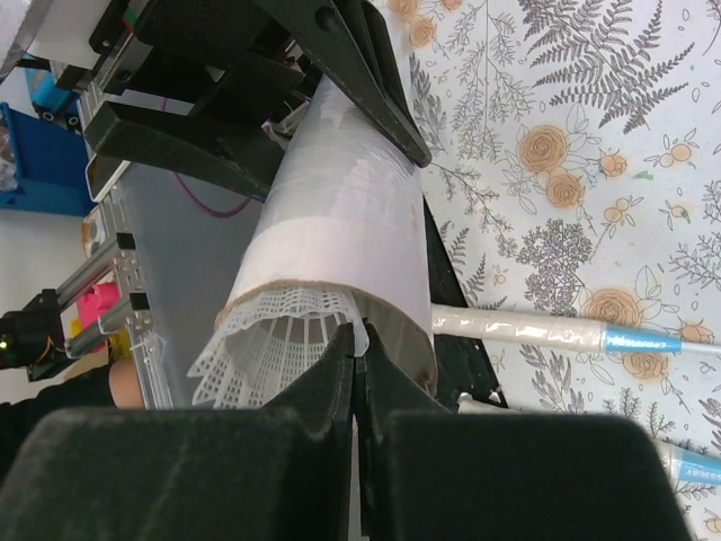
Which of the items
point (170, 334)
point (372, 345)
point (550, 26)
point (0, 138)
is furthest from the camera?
point (0, 138)

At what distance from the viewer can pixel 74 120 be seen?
234.4 centimetres

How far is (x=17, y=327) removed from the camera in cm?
81.5

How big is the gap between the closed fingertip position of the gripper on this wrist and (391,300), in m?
0.034

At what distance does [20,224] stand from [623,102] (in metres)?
2.410

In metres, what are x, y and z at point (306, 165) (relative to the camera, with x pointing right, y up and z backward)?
(-0.020, 0.041, -0.166)

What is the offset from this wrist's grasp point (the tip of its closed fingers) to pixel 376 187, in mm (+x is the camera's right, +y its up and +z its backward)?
(7, 51, -10)

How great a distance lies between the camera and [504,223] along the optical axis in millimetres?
393

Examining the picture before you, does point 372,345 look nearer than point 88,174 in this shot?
Yes

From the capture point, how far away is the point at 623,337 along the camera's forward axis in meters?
0.325

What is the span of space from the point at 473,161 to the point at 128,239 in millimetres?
597

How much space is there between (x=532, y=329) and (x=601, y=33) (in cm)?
24.3

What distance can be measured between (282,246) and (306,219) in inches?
0.52

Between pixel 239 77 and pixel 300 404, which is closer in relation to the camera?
pixel 300 404

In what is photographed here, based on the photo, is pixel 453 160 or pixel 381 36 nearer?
pixel 381 36

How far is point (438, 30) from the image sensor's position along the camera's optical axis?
42.6 centimetres

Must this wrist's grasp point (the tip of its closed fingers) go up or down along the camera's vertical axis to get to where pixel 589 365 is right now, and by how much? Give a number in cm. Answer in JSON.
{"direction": "down", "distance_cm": 5.4}

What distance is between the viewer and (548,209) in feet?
1.220

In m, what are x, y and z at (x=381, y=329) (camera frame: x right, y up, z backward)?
(0.007, -0.017, -0.142)

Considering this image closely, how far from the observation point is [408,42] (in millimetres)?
445

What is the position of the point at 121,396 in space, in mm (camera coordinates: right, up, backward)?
(-483, -243, -884)

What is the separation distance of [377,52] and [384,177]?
7.1 centimetres

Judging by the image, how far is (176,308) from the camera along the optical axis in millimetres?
680

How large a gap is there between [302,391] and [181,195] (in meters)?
0.650

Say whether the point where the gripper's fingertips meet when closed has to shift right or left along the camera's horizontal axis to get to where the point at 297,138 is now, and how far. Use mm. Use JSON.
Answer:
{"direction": "left", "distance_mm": 27}

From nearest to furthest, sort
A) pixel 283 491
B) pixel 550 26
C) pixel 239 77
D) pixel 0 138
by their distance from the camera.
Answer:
pixel 283 491 → pixel 239 77 → pixel 550 26 → pixel 0 138

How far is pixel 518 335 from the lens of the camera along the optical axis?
1.202 ft
